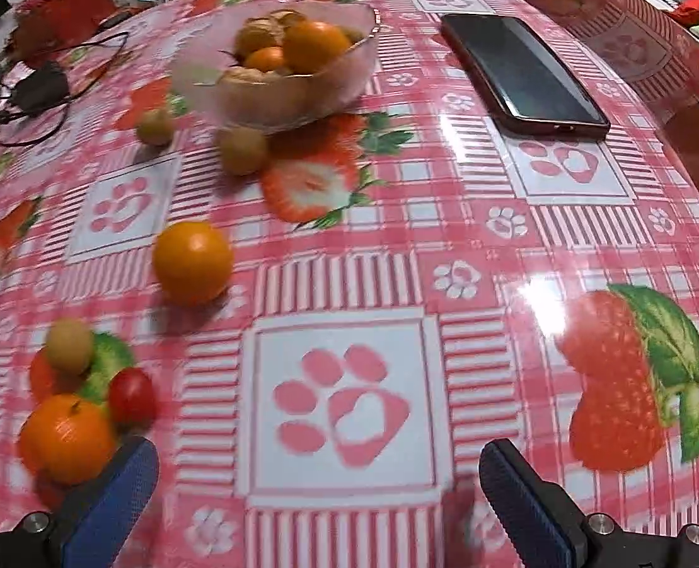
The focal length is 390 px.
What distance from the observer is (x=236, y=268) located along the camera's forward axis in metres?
0.167

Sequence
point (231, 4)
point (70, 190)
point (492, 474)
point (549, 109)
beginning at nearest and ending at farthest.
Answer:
point (492, 474) < point (549, 109) < point (70, 190) < point (231, 4)

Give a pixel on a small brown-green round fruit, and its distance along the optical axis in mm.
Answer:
[69,347], 136 mm

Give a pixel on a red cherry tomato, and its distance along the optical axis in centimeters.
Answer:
(132, 397), 12.5 centimeters

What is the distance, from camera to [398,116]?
20.6cm

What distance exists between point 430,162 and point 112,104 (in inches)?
11.07

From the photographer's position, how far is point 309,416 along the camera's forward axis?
13.1 cm

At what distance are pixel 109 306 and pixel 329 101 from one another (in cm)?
15.4

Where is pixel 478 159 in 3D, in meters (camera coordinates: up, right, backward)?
(0.065, 0.066, -0.185)

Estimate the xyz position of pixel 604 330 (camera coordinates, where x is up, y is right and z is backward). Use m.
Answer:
(-0.016, 0.106, -0.135)

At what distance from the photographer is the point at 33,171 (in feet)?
0.819

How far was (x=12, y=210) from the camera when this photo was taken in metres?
0.229

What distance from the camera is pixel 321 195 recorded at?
181mm

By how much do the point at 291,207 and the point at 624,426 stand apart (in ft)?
0.570

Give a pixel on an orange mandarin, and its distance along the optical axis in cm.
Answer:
(68, 438), 10.4 cm

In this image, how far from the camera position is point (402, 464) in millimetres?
120

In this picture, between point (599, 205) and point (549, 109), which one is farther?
point (549, 109)

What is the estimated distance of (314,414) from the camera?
13.1 cm

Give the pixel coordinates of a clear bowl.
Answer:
(345, 81)

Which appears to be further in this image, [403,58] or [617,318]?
[403,58]

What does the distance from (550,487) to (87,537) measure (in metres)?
0.108
